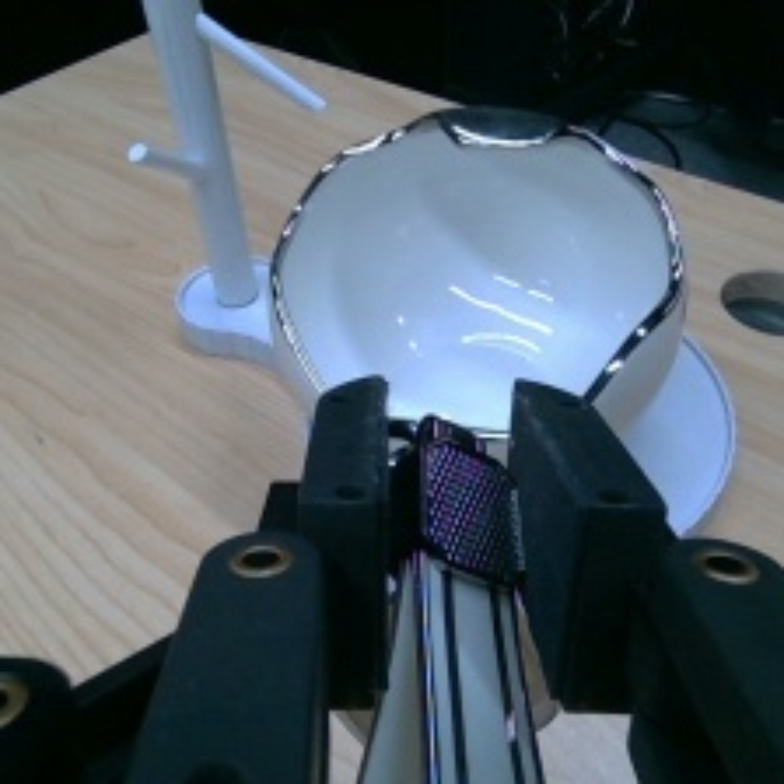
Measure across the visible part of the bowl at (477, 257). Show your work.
True size ≈ 12.9 cm
Opposite edges: (271, 273), (680, 273)
Apparent size = 680 - 271 = 409 px
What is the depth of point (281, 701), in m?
0.06
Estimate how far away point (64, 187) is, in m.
0.47
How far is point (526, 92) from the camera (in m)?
1.57
